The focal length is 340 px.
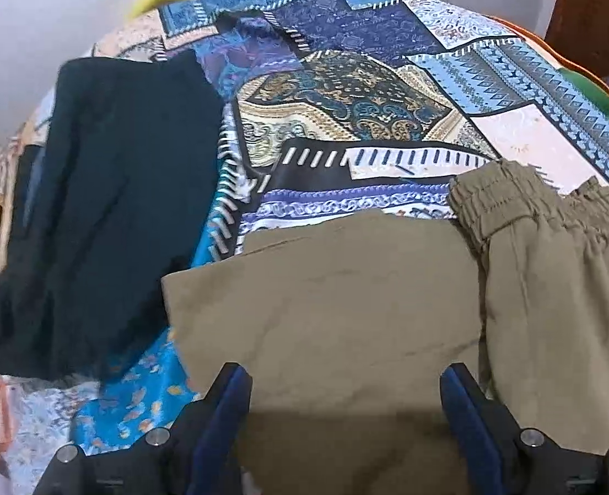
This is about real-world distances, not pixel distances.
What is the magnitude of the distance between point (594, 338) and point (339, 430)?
0.101 meters

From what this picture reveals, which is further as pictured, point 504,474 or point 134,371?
point 134,371

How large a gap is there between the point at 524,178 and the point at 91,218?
12.32 inches

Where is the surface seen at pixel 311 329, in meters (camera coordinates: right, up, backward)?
(0.003, -0.031, -0.128)

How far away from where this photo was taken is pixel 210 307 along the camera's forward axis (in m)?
0.138

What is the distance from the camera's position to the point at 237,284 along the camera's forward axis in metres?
0.143

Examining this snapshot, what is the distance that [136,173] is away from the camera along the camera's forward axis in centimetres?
27.2

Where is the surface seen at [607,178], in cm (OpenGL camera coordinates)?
(27.9, 7.6, -21.8)

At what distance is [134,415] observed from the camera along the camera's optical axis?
168 millimetres

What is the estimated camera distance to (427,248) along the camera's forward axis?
148 millimetres

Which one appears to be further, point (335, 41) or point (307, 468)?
point (335, 41)

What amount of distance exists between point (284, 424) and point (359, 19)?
53.4cm

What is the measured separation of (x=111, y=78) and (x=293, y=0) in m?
0.338

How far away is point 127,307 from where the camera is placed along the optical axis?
8.30 inches

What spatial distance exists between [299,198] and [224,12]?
1.468 feet

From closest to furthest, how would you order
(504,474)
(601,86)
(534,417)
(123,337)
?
(504,474) → (534,417) → (123,337) → (601,86)

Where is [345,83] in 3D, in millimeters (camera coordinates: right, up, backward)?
(31, 141, -265)

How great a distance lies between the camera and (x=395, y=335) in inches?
4.75

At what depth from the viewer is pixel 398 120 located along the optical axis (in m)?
0.247

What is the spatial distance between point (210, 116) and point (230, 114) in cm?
3.0

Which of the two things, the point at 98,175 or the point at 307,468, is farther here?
the point at 98,175

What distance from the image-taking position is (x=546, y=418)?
3.00 inches

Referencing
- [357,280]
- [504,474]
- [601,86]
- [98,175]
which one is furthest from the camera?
[601,86]
